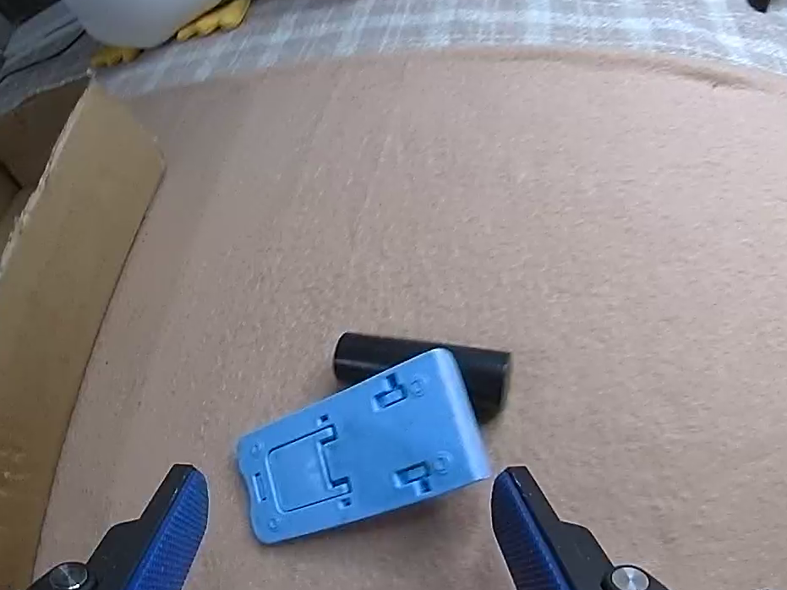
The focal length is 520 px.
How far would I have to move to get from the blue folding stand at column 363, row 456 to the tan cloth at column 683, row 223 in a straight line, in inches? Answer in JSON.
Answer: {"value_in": 5}
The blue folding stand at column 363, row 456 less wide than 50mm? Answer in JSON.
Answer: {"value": true}
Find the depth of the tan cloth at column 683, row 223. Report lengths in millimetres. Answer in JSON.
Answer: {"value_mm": 146}
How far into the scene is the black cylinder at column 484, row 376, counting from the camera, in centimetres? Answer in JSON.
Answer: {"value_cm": 14}
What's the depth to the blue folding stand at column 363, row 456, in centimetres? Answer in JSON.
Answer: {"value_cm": 14}
